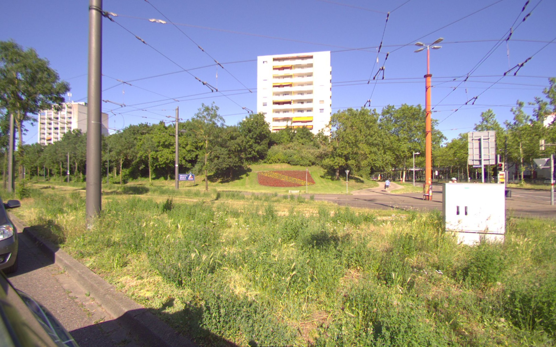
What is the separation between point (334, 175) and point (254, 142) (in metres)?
15.4

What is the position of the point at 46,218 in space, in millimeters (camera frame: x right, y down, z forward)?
(-6196, 1224, 7867)

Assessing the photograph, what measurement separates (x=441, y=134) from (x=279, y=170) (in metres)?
44.6

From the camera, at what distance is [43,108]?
15.3 meters

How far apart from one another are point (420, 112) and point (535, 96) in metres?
30.6

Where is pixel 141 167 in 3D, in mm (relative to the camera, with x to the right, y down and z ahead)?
(-27639, -1076, 60450)

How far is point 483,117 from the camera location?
54270mm

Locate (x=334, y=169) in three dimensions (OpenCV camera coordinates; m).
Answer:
(11.04, -0.53, 52.11)

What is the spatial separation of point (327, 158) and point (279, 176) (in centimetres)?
1095

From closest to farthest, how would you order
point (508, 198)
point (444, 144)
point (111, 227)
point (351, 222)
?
point (508, 198) → point (111, 227) → point (351, 222) → point (444, 144)

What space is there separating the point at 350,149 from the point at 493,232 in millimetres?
38986

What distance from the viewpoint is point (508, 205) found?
621 centimetres

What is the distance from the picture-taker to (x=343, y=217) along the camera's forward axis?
359 inches

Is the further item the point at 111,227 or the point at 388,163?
the point at 388,163

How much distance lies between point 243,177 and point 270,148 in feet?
36.4

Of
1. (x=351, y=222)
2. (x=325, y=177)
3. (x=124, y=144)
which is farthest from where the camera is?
(x=325, y=177)

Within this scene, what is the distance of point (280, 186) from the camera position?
1674 inches

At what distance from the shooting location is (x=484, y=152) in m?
29.1

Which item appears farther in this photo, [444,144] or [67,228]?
[444,144]

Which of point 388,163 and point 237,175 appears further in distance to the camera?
point 388,163

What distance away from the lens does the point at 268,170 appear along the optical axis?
51.6 metres

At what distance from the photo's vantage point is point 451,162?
253ft

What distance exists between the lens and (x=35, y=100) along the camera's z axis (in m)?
15.0
